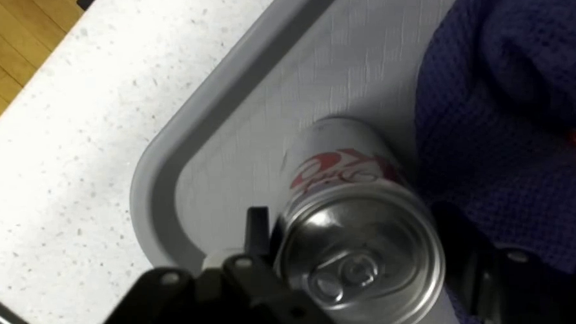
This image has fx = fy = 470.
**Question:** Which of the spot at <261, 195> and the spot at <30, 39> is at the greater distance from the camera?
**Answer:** the spot at <30, 39>

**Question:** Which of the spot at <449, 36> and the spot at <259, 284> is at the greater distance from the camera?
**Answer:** the spot at <449, 36>

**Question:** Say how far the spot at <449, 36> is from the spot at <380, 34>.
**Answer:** around 3.5 centimeters

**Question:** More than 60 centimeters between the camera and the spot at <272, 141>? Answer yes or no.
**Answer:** no

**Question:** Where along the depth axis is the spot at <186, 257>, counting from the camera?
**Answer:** around 25.8 centimeters

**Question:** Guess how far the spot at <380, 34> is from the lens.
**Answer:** around 23.0 centimeters

